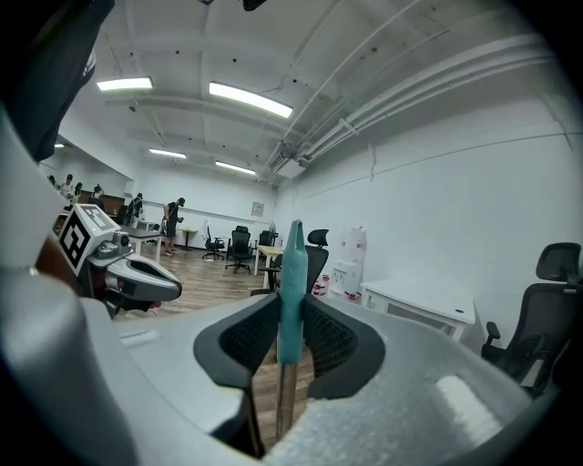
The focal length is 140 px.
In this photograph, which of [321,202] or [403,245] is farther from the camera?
[321,202]

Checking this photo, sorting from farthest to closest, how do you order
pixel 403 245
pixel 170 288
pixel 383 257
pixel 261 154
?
pixel 261 154 → pixel 383 257 → pixel 403 245 → pixel 170 288

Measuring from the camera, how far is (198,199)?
4194mm

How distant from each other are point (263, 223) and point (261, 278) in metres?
2.750

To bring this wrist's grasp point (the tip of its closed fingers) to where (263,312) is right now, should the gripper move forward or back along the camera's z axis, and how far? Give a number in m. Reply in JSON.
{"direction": "back", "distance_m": 0.027}

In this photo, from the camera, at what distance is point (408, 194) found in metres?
1.209

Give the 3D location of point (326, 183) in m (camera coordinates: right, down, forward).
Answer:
(0.689, -0.926, 2.605)

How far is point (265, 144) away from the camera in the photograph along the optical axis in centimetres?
316.2

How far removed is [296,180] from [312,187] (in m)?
1.047

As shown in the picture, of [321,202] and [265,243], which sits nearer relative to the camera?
[321,202]

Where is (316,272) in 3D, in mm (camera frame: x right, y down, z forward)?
(223, 394, 1203)

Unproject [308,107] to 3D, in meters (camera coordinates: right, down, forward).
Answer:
(0.295, -2.220, 1.987)

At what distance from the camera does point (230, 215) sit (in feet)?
15.503

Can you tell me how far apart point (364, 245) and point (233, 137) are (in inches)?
149.32

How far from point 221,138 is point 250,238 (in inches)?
137.27

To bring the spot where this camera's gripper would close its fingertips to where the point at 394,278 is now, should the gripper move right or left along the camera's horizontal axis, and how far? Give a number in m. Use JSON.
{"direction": "right", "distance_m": 1.126}

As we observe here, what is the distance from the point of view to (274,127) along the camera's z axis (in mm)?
2467

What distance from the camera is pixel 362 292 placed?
1569 mm

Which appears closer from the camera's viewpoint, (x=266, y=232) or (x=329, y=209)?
(x=329, y=209)

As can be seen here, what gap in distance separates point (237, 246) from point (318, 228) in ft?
6.986

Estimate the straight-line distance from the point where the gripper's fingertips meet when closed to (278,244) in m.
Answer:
4.279

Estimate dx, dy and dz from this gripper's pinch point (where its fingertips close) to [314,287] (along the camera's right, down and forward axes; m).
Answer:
(0.282, 0.648, 1.464)

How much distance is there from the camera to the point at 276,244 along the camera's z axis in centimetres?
435.2

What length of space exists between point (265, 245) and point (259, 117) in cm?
380.6

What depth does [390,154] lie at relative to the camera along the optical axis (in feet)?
4.690

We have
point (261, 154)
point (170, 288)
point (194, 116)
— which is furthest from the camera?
point (261, 154)

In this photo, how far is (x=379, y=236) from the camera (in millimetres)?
1497
